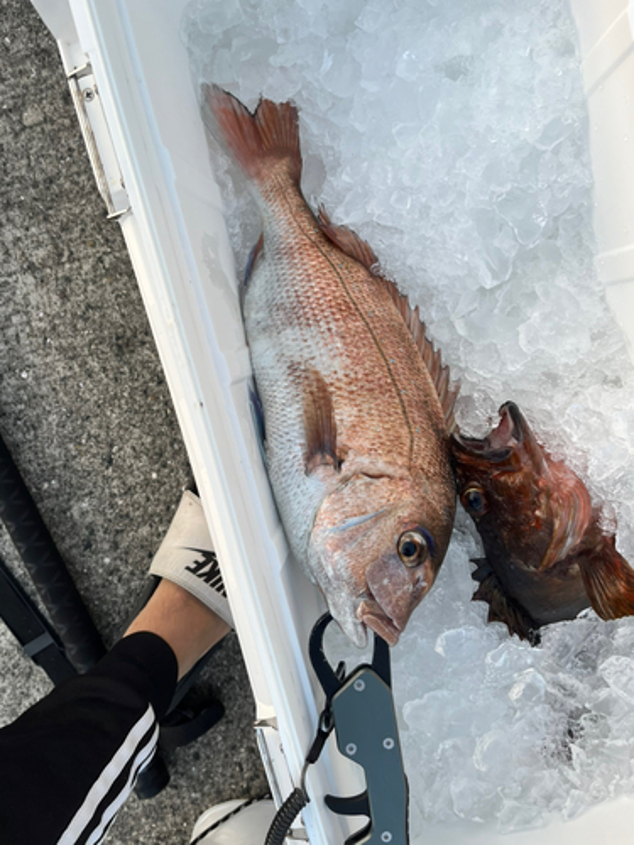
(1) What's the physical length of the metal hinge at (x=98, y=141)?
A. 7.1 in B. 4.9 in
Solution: B
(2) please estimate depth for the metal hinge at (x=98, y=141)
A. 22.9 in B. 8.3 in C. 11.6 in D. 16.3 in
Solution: A
